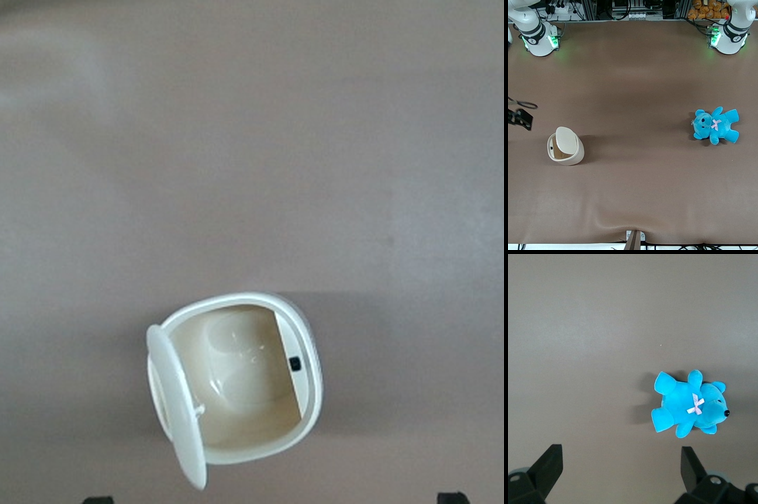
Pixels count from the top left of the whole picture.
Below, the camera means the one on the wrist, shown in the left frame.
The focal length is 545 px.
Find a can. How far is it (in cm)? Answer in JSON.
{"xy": [256, 390], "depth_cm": 53.0}
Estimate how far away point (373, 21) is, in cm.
52.5
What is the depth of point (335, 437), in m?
0.559
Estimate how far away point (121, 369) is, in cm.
55.8
